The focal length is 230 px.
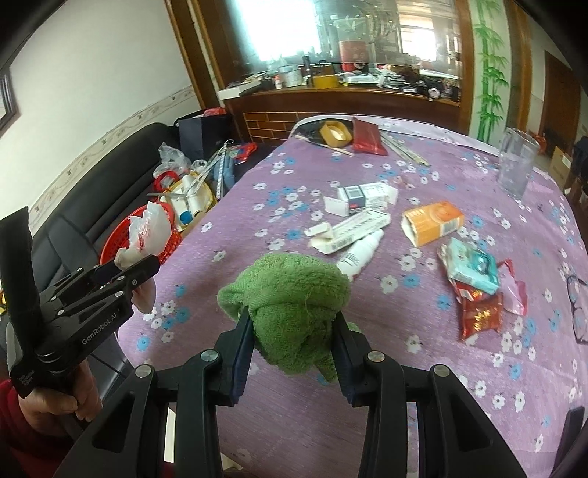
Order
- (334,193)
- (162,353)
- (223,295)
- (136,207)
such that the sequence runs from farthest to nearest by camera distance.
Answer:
(136,207), (334,193), (162,353), (223,295)

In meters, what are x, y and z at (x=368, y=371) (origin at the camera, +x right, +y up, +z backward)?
(0.029, -0.043, -0.072)

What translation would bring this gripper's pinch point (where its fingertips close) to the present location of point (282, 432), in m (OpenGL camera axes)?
(-0.010, -0.145, -0.048)

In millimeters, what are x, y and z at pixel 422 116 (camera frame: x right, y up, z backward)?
(493, 515, -621)

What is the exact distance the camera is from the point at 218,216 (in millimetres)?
412

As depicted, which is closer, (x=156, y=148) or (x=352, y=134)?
(x=352, y=134)

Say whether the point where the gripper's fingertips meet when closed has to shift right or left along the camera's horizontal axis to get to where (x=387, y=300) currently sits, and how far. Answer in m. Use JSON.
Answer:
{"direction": "right", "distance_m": 0.117}

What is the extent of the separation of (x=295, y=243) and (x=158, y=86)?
1642mm

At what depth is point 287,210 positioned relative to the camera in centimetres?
39.2

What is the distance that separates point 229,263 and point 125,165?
1146 mm

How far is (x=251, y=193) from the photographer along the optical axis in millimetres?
439

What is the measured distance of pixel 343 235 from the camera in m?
0.29

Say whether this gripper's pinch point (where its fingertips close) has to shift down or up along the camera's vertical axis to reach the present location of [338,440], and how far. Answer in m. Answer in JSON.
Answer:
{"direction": "down", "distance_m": 0.148}

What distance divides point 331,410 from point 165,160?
128.2cm

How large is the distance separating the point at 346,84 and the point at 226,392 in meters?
1.03

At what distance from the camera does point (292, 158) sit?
0.51m

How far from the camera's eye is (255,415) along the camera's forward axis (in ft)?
0.63

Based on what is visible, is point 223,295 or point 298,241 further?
point 298,241

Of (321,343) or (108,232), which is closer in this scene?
(321,343)

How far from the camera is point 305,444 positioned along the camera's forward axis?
165 mm

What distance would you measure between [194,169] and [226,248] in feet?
2.96

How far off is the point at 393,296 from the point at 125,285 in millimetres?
282

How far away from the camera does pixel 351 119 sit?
1.797ft

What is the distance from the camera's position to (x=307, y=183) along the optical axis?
0.43 m

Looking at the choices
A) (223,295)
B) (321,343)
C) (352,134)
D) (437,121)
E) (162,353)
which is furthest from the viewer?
(437,121)

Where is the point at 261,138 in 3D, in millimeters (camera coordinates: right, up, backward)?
(-168, 666, -1169)

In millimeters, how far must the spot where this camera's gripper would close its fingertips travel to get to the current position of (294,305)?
31
